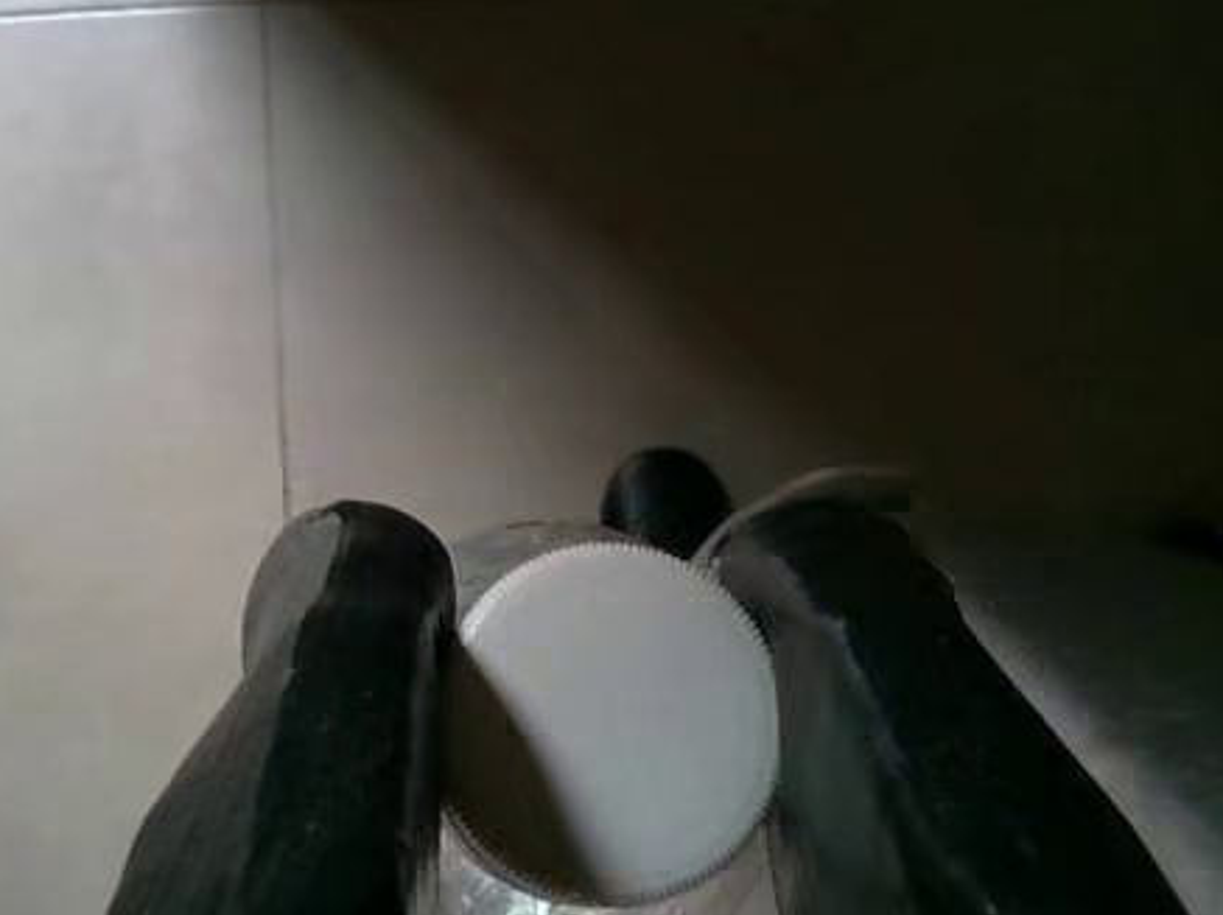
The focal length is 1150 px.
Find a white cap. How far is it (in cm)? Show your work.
Location: (614, 720)
Opposite edges: (611, 544), (611, 902)
Apparent size = 902 - 544 = 358 px
True size ≈ 2.7 cm
Distance from the camera = focal length · true size / apparent size = 1150 · 2.7 / 358 = 8.7 cm
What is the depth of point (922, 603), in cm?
8.2
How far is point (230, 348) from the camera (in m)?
0.62
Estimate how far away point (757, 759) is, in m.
0.09
